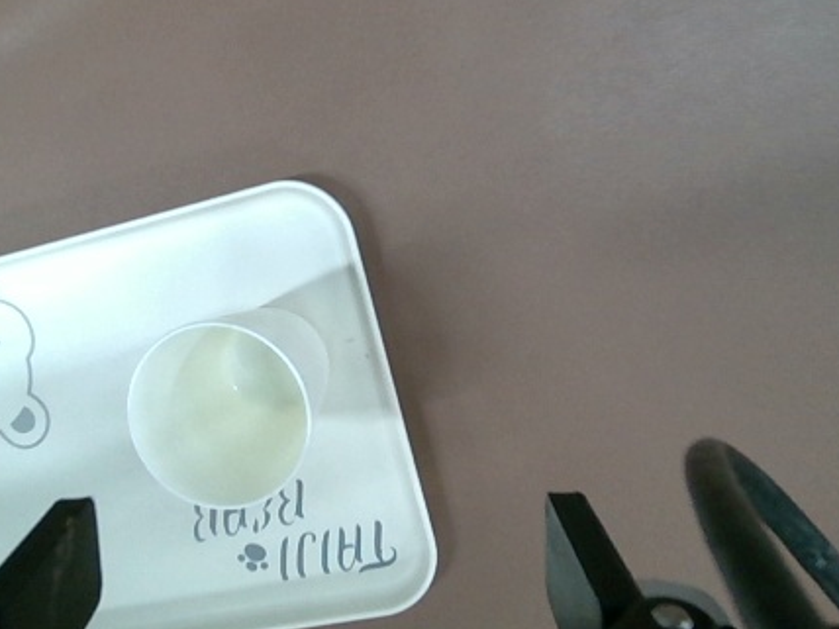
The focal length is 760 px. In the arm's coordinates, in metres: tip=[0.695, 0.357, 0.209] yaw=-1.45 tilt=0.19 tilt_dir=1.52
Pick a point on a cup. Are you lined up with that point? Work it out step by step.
Cup: at (224, 394)
Where the gripper would land: (424, 317)
Gap right in the image ≈ -0.099 m
Gap up in the image ≈ -0.039 m
Image right, in the arm's axes = (cos(yaw), sin(yaw)) = (cos(-1.45), sin(-1.45)) = (0.121, -0.993)
Image up, in the arm's axes = (-sin(yaw), cos(yaw)) = (0.993, 0.121)
Move = gap right × image right + gap up × image up = -0.099 × (0.121, -0.993) + (-0.039) × (0.993, 0.121) = (-0.051, 0.094) m
Target = tip + move = (0.695, 0.357) + (-0.051, 0.094) = (0.644, 0.451) m
Distance to move = √((-0.051)² + 0.094²) = 0.107 m
Lined up (within 0.02 m)? 0.107 ≥ 0.02, so no
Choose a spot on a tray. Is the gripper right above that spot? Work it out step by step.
Tray: at (42, 330)
Where the gripper would land: (424, 317)
Gap right in the image ≈ -0.203 m
Gap up in the image ≈ -0.011 m
Image right, in the arm's axes = (cos(yaw), sin(yaw)) = (cos(-1.45), sin(-1.45)) = (0.121, -0.993)
Image up, in the arm's axes = (-sin(yaw), cos(yaw)) = (0.993, 0.121)
Move = gap right × image right + gap up × image up = -0.203 × (0.121, -0.993) + (-0.011) × (0.993, 0.121) = (-0.035, 0.200) m
Target = tip + move = (0.695, 0.357) + (-0.035, 0.200) = (0.660, 0.557) m
Distance to move = √((-0.035)² + 0.200²) = 0.203 m
Lined up (within 0.02 m)? 0.203 ≥ 0.02, so no
